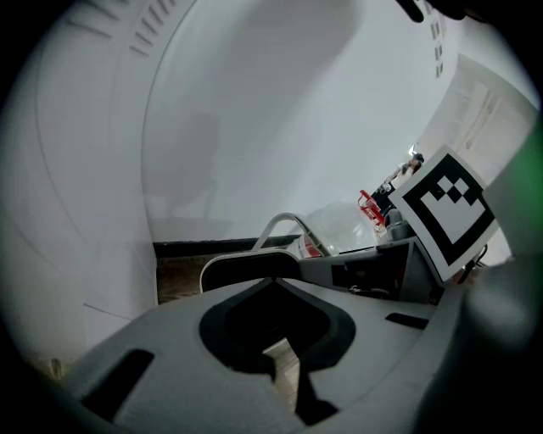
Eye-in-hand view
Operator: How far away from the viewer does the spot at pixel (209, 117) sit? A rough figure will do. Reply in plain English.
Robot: The spot at pixel (209, 117) lies at roughly 178 mm from the camera.
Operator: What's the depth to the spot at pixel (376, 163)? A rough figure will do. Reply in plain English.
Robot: From where the picture was taken, the spot at pixel (376, 163) is about 528 mm away.
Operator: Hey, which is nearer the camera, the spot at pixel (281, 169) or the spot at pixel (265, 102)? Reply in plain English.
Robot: Between the spot at pixel (281, 169) and the spot at pixel (265, 102), the lens is nearest to the spot at pixel (265, 102).
